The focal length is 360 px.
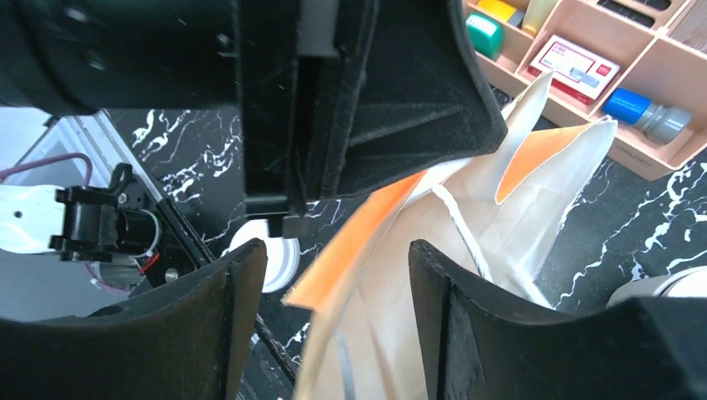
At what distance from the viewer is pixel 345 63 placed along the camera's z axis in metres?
0.075

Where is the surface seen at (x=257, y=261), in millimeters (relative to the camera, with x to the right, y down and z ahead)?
(-38, 22, 140)

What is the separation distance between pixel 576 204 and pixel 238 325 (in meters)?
0.357

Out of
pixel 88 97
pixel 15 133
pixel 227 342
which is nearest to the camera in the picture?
pixel 88 97

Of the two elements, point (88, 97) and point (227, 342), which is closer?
point (88, 97)

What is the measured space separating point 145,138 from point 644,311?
2.039ft

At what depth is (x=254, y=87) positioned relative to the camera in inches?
2.61

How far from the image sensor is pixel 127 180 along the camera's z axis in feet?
1.560

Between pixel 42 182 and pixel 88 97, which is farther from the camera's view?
pixel 42 182

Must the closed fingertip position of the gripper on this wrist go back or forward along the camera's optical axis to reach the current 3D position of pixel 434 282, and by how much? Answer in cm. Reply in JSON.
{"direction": "back", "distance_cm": 4.3}

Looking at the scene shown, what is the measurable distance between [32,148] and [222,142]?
0.388 m

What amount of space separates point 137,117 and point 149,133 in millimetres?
41

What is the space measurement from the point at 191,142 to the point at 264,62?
50.4cm

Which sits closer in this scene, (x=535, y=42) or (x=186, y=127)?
(x=535, y=42)

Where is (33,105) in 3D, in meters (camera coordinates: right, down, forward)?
(-0.064, -0.020, 0.071)

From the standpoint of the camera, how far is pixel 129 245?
0.442 m

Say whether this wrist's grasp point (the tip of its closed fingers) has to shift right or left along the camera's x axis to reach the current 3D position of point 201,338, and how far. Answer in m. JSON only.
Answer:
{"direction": "left", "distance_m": 0.029}

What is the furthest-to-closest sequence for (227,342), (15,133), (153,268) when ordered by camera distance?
1. (15,133)
2. (153,268)
3. (227,342)

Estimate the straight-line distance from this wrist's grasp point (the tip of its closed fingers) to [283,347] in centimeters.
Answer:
32.1

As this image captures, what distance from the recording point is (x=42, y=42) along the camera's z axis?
6.1cm

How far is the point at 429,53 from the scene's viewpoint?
0.098 meters

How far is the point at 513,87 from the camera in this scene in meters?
0.376

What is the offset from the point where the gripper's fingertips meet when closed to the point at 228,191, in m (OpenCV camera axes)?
(-0.159, -0.034, 0.332)

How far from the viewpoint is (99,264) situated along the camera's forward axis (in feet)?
1.716

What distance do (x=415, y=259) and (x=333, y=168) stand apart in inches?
2.12

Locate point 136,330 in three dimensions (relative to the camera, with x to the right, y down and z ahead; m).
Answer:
(-0.037, 0.021, 0.060)

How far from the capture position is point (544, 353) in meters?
0.049
